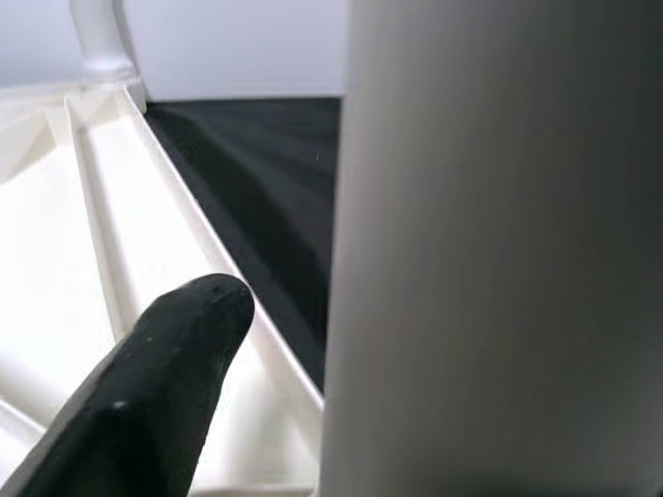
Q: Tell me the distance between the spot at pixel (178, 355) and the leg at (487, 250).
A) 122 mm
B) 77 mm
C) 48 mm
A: C
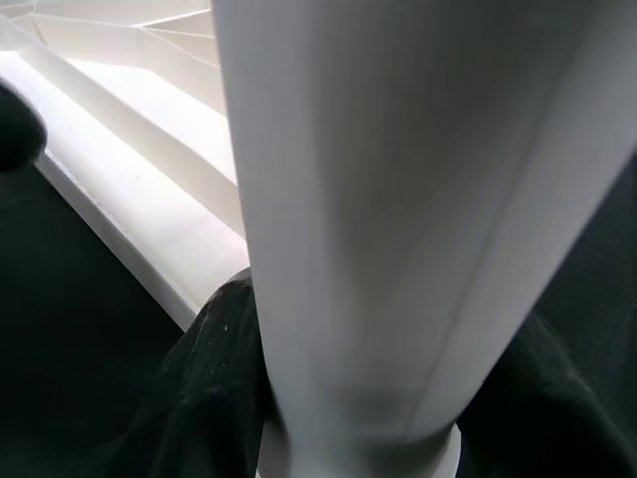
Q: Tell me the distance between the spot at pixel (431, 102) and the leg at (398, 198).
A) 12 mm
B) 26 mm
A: A
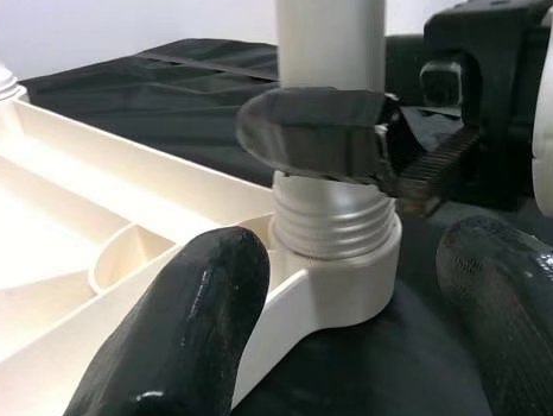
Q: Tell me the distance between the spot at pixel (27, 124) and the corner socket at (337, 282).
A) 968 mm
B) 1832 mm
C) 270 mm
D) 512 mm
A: C
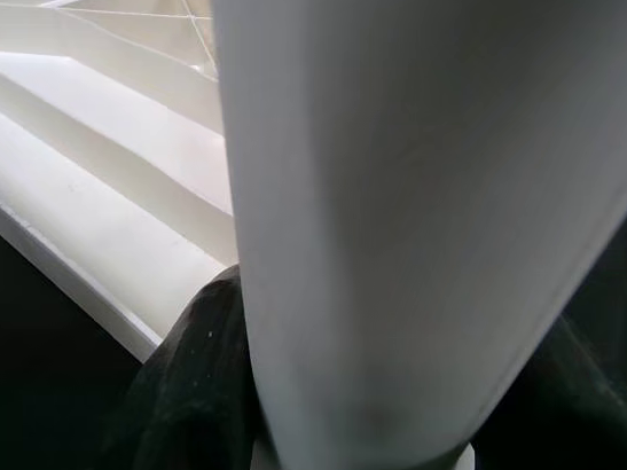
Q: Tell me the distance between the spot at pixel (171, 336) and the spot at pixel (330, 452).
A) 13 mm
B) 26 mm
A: B
